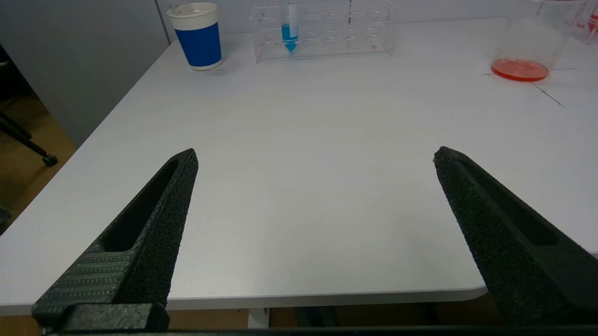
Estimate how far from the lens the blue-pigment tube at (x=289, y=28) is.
51.0 centimetres
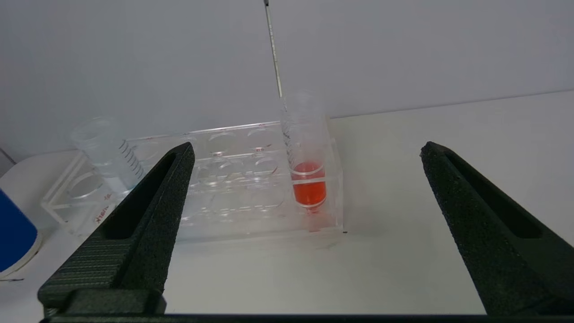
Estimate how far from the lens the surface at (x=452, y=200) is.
9.7 centimetres
